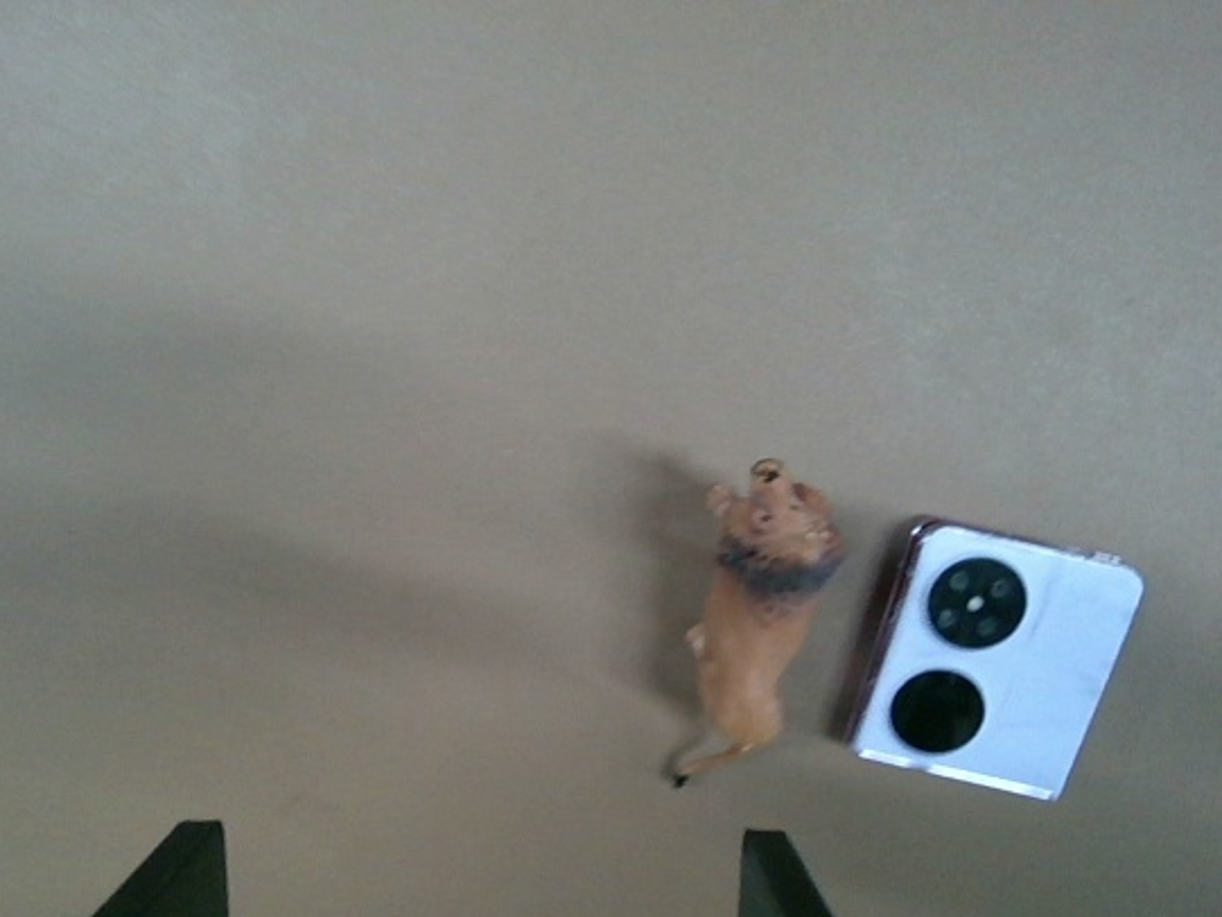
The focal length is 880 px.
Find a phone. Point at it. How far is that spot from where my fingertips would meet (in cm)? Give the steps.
Where the fingertips would meet: at (485, 882), depth: about 16.4 cm
Phone: at (1001, 631), depth: about 28.6 cm
Forward = object depth - fingertip depth = 28.6 - 16.4 = 12.2 cm
Right of the fingertips: about 16.2 cm
Down from the fingertips: about -3.6 cm
Total distance = sqrt(forward^2 + right^2 + down^2) = sqrt(12.2^2 + 16.2^2 + (-3.6)^2) = 20.6 cm
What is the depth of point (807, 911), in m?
0.12
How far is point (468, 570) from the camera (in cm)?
31.2
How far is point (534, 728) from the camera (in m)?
0.32
